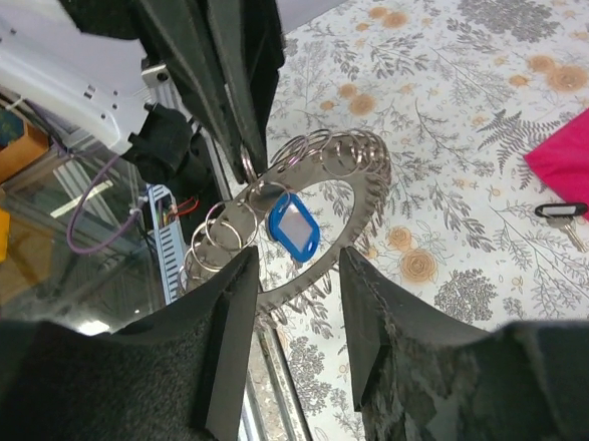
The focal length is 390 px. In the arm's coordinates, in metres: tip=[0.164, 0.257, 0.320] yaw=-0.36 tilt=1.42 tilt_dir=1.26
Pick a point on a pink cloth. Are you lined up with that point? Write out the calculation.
Pink cloth: pixel (575, 162)
Going straight down, the gripper lands at: (400, 369)
Gap right in the picture ≈ 0.213 m
Gap up in the picture ≈ 0.194 m
Picture right, in the arm's axes = (cos(yaw), sin(yaw)) = (cos(-0.36), sin(-0.36)) = (0.936, -0.352)
Picture up, in the arm's axes = (-sin(yaw), cos(yaw)) = (0.352, 0.936)
Move = gap right × picture right + gap up × picture up = 0.213 × (0.936, -0.352) + 0.194 × (0.352, 0.936) = (0.268, 0.107) m
New position = tip + move = (0.164, 0.257) + (0.268, 0.107) = (0.432, 0.364) m
Distance to move = √(0.268² + 0.107²) = 0.289 m
Lined up (within 0.02 m)? 0.289 ≥ 0.02, so no
